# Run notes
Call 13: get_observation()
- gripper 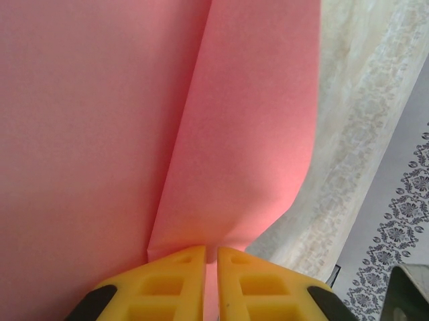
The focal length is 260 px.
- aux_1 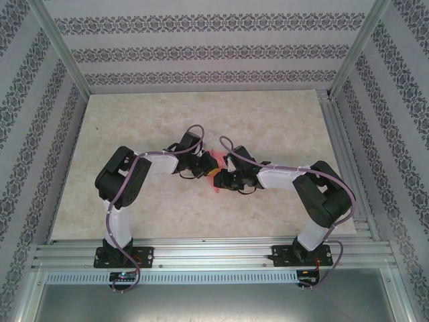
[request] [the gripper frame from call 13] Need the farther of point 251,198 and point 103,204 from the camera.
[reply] point 251,198
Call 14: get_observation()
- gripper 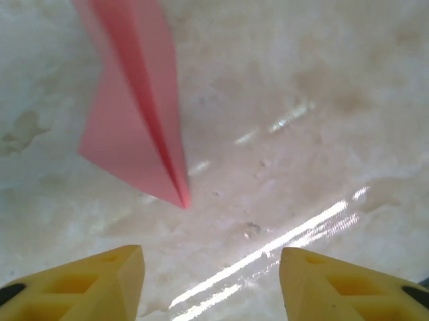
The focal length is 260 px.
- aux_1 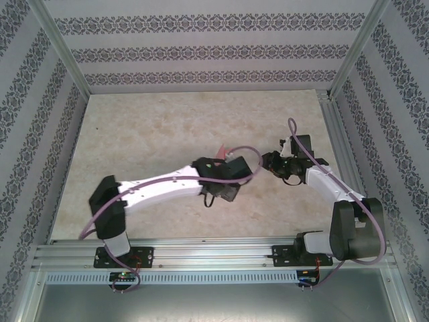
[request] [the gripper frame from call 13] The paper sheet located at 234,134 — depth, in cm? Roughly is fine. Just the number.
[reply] 8
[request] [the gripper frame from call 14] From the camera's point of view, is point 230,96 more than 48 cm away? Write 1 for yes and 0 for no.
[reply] 0
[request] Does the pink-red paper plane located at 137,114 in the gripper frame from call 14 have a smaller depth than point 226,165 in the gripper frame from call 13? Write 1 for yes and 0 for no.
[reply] 0
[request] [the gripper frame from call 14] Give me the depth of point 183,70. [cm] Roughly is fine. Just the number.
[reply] 22
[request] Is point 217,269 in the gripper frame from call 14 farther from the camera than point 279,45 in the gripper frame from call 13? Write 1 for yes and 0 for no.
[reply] 1
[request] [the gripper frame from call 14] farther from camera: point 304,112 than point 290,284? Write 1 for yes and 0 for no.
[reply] 1
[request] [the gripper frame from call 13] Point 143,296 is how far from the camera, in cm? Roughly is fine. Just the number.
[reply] 6
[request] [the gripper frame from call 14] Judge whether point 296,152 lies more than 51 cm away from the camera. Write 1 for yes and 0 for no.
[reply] 0
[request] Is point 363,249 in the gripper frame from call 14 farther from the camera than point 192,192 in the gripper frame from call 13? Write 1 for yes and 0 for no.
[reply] 1
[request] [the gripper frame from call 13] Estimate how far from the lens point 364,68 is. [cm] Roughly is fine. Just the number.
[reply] 19
